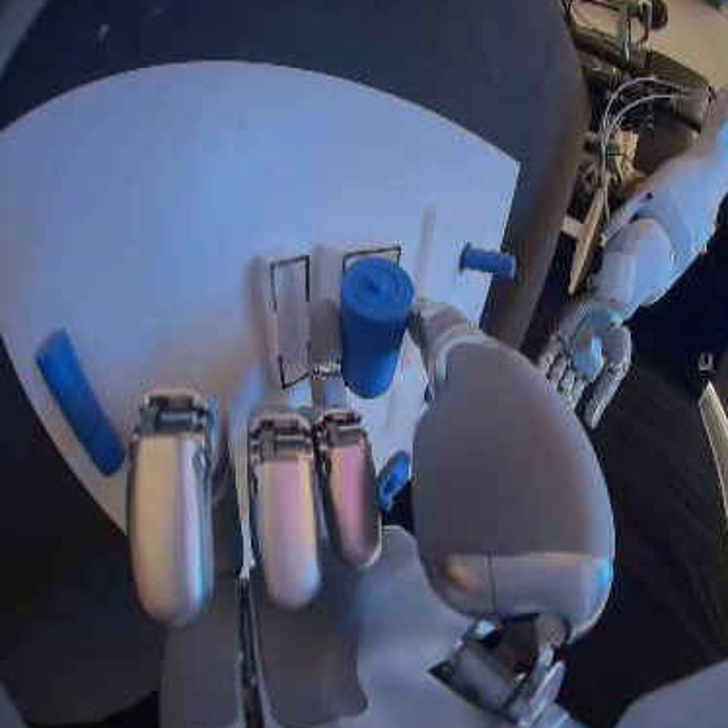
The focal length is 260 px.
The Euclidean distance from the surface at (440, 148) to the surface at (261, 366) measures 15.3 cm.
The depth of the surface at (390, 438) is 28.2 cm.
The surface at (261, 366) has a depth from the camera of 12.8 cm.
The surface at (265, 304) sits 11.5 cm from the camera.
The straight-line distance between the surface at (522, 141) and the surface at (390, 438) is 30.9 cm.
